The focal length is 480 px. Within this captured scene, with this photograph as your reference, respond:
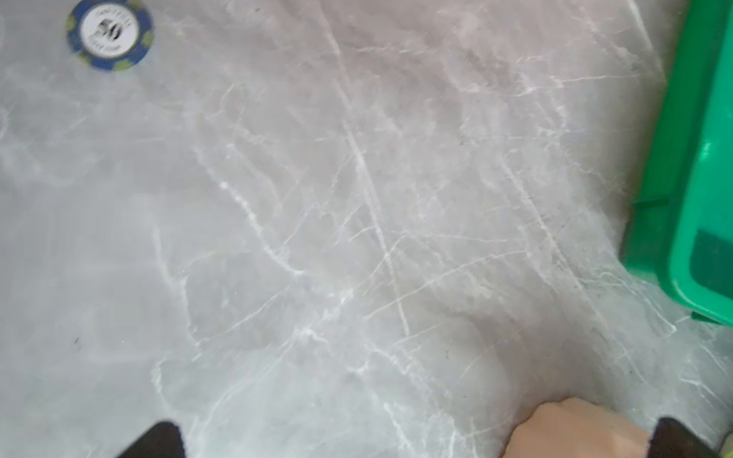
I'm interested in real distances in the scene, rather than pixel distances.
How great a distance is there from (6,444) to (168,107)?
6.47 inches

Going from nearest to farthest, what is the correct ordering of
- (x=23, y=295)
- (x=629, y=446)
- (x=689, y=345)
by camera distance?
(x=629, y=446) < (x=23, y=295) < (x=689, y=345)

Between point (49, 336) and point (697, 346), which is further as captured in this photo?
point (697, 346)

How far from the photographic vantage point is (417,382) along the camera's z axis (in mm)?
271

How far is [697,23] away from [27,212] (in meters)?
0.400

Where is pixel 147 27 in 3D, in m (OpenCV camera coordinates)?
(-0.115, -0.102, 0.262)

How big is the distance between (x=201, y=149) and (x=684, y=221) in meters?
0.251

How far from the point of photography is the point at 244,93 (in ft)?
0.874

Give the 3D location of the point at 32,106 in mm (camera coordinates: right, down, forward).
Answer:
(-166, -59, 257)

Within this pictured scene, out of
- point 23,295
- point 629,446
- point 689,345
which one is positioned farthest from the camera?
point 689,345

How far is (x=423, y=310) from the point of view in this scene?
0.272 meters

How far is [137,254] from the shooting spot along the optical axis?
0.260 metres

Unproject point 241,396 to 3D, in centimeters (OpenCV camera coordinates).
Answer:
(-6.1, 7.8, 26.3)

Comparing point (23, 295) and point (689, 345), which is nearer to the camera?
point (23, 295)

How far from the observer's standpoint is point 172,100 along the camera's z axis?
263 mm

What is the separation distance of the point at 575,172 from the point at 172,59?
9.45 inches

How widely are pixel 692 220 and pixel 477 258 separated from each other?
0.113 m

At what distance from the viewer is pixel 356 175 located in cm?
27.1

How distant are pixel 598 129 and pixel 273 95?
200 mm

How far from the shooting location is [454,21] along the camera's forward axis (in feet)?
0.914

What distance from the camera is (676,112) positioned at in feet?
0.891

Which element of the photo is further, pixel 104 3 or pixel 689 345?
pixel 689 345

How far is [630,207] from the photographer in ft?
0.940
